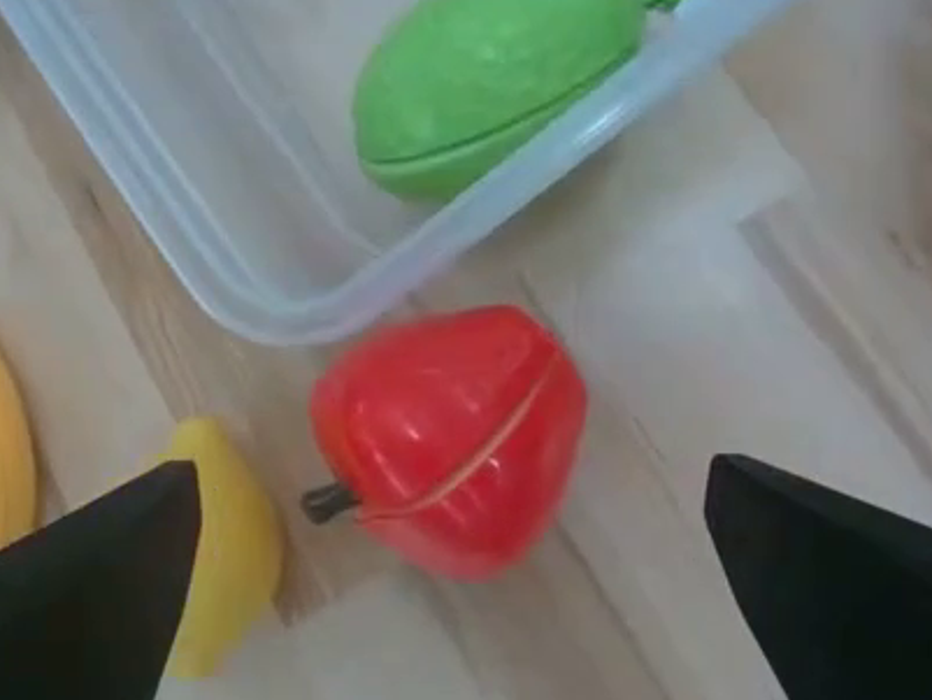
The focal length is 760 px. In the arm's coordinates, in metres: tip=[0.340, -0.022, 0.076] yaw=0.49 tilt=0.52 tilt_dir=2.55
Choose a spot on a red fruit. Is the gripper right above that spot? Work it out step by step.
Red fruit: at (449, 436)
Going straight down, the gripper lands at: (495, 468)
Offset right in the picture ≈ -0.009 m
Offset up in the picture ≈ 0.007 m
Picture right, in the arm's axes = (cos(yaw), sin(yaw)) = (cos(0.49), sin(0.49)) = (0.882, 0.471)
Picture up, in the arm's axes = (-sin(yaw), cos(yaw)) = (-0.471, 0.882)
Move = offset right × picture right + offset up × picture up = -0.009 × (0.882, 0.471) + 0.007 × (-0.471, 0.882) = (-0.011, 0.002) m
Target = tip + move = (0.340, -0.022) + (-0.011, 0.002) = (0.329, -0.020) m
Length of the move = √((-0.011)² + 0.002²) = 0.011 m
Lined up (within 0.02 m)? 0.011 < 0.02, so yes
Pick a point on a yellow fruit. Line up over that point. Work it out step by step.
Yellow fruit: at (226, 543)
Going straight down, the gripper lands at: (495, 468)
Offset right in the picture ≈ -0.065 m
Offset up in the picture ≈ -0.018 m
Picture right, in the arm's axes = (cos(yaw), sin(yaw)) = (cos(0.49), sin(0.49)) = (0.882, 0.471)
Picture up, in the arm's axes = (-sin(yaw), cos(yaw)) = (-0.471, 0.882)
Move = offset right × picture right + offset up × picture up = -0.065 × (0.882, 0.471) + (-0.018) × (-0.471, 0.882) = (-0.049, -0.046) m
Target = tip + move = (0.340, -0.022) + (-0.049, -0.046) = (0.291, -0.068) m
Length of the move = √((-0.049)² + (-0.046)²) = 0.067 m
Lined up before moving (within 0.02 m)? 0.067 ≥ 0.02, so no
